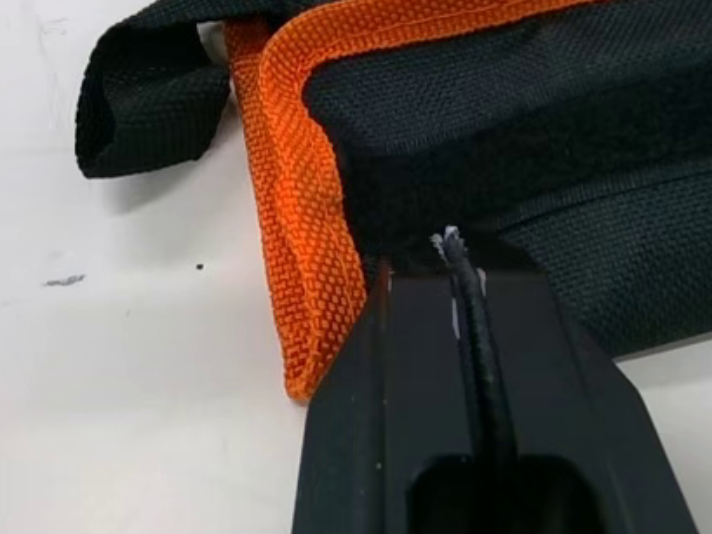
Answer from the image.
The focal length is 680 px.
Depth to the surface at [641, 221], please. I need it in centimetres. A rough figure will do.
10 cm.
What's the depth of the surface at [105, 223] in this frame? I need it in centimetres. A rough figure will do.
11 cm.
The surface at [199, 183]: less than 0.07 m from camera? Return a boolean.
False
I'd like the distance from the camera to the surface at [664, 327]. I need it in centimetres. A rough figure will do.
10 cm.
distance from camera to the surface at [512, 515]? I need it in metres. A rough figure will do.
0.06 m.
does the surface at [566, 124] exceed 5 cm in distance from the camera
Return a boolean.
True
